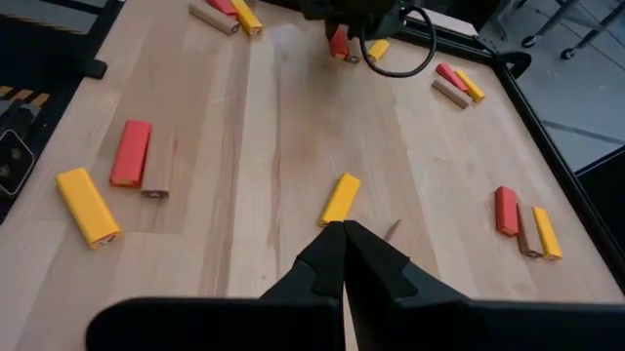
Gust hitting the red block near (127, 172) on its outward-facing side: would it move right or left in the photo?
Right.
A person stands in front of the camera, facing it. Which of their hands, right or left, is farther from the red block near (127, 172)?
Left.
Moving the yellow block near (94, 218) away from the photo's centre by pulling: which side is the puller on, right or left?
Left.
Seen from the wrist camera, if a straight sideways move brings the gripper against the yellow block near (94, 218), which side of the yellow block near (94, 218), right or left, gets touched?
Right.
